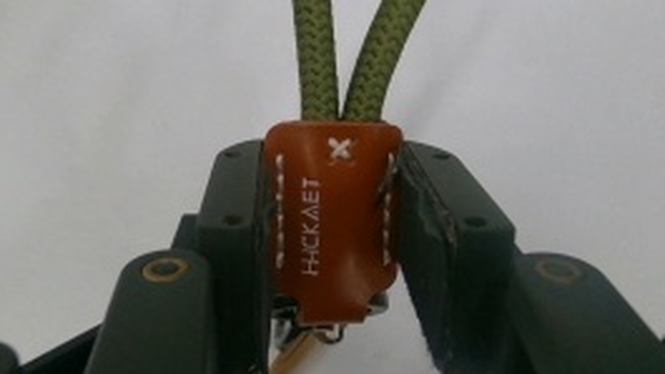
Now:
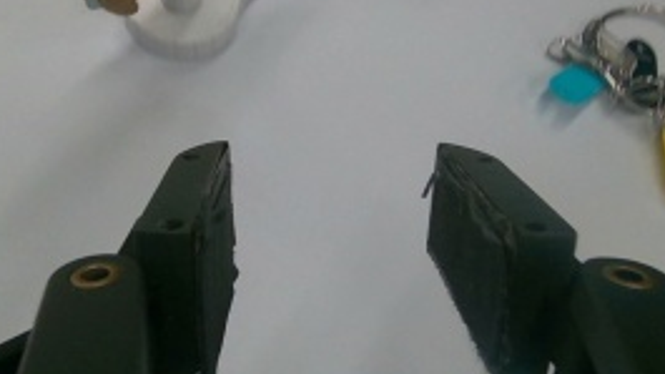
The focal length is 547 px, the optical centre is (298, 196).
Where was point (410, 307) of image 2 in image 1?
[424, 63]
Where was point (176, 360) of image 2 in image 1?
on the gripper
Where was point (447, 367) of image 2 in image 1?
[474, 137]
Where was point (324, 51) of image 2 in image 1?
out of view
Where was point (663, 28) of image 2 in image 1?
out of view
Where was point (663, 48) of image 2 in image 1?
out of view
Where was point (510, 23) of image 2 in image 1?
out of view
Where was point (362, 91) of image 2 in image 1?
out of view
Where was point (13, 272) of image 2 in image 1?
out of view
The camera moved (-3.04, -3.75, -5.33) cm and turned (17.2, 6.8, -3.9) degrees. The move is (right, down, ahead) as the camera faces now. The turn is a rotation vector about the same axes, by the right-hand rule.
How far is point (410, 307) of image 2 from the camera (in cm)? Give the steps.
In image 1: (424, 63)
Lens distortion: small
Corrected for the turn = (424, 63) rotated by (-17.2, -6.8, 3.9) degrees = (357, 237)
Parallax in y = 237 - 307 = -70 px
Pixels from centre = 237 - 196 = 41 px
Depth = (focal length * move down - pixels from centre * move ahead) / parallax = (547 * (-3.75) - 41 * (-5.33)) / (-70) = (-2051.25 - (-218.53)) / (-70) = -1832.72 / (-70) = 26.2 cm
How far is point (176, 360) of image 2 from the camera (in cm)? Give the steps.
In image 1: it moves with the camera, so can't triangulate
Estimated depth ~ 8.2 cm
